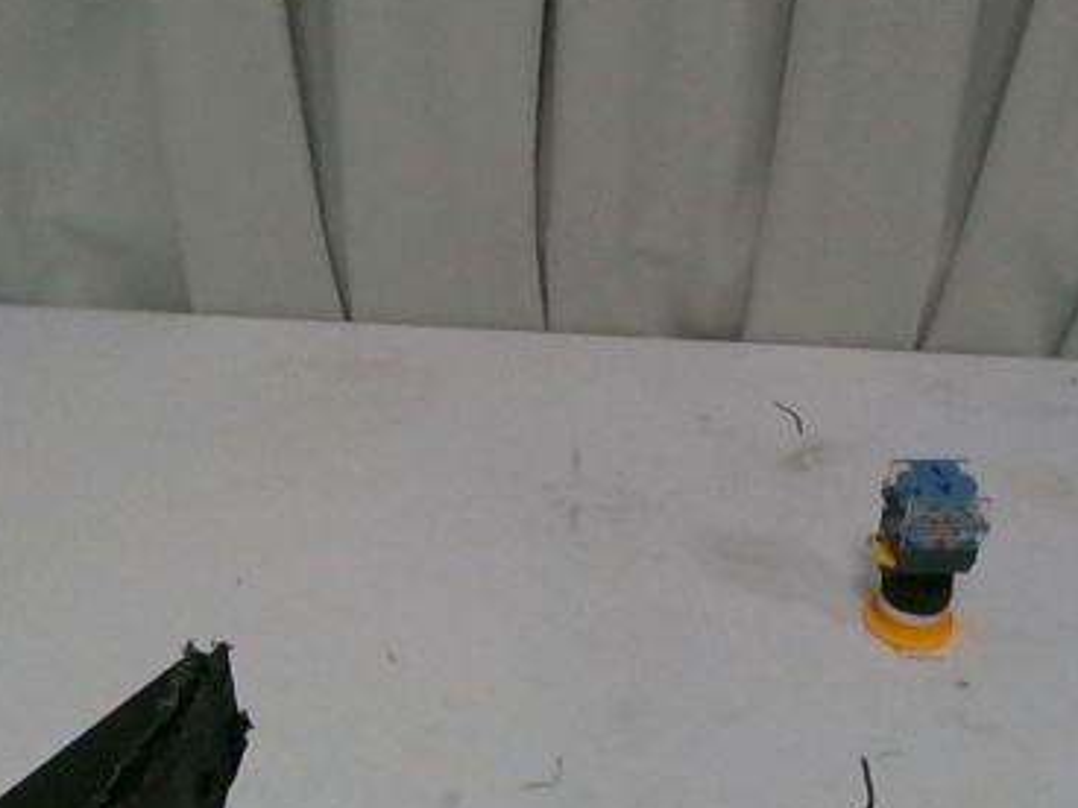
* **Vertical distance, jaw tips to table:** 25.0 centimetres.
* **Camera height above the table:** 32.0 centimetres.
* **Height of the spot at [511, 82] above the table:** 16.1 centimetres.
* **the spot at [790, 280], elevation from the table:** 5.0 centimetres.
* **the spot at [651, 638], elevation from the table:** 0.0 centimetres.
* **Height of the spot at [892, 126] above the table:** 14.7 centimetres.
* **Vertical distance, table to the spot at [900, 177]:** 11.8 centimetres.
